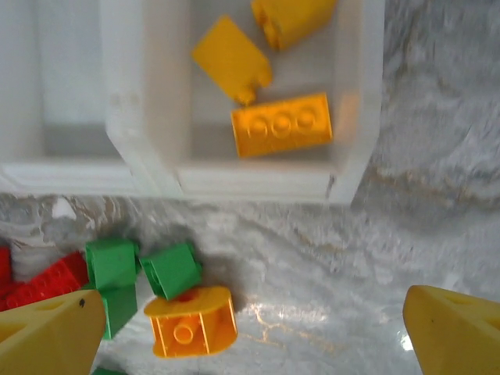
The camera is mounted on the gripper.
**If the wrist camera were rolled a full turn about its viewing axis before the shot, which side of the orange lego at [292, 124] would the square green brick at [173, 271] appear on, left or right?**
left

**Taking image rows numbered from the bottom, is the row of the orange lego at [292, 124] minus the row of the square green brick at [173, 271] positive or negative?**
positive

